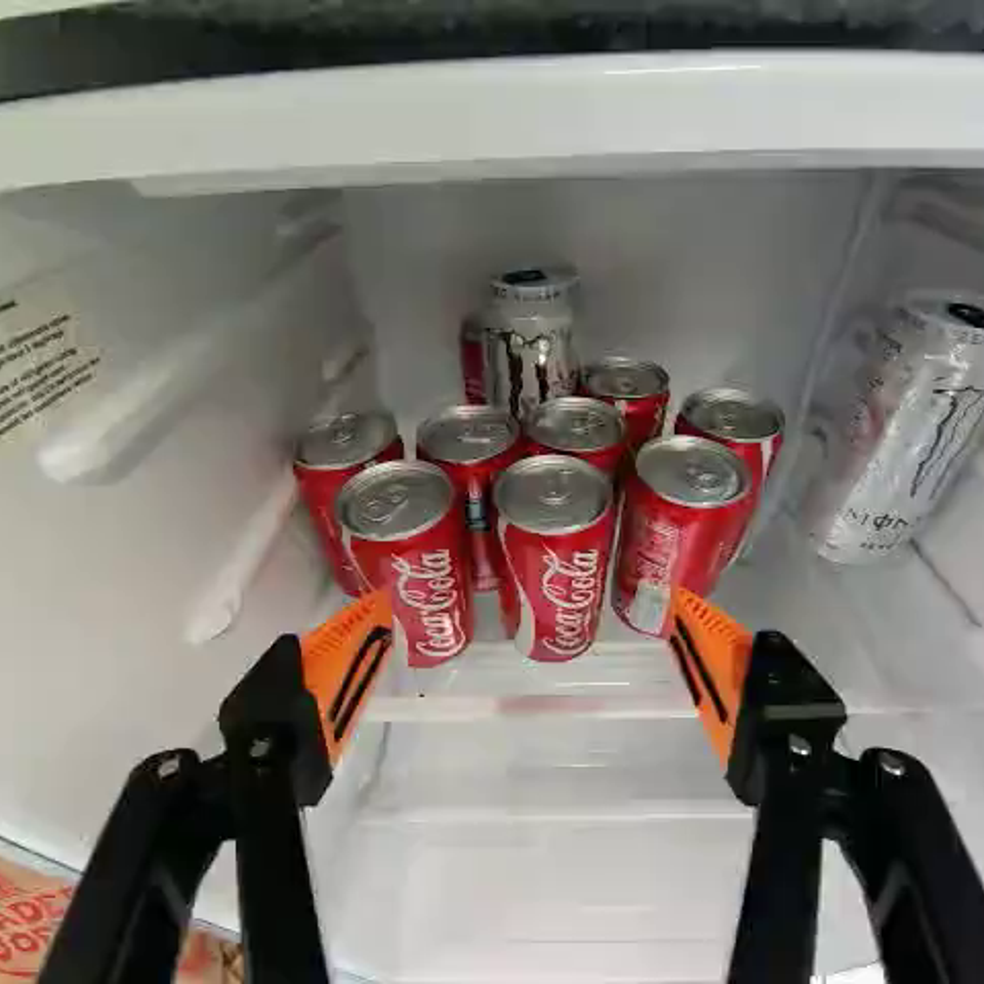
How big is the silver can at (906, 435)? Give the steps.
Physical span ≈ 15.5 cm
Edges: (848, 561), (973, 296)
Span in the image = √((973 - 848)² + (561 - 296)²) = 293 px
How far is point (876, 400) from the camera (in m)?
0.257
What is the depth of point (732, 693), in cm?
13.2
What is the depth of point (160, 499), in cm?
17.8
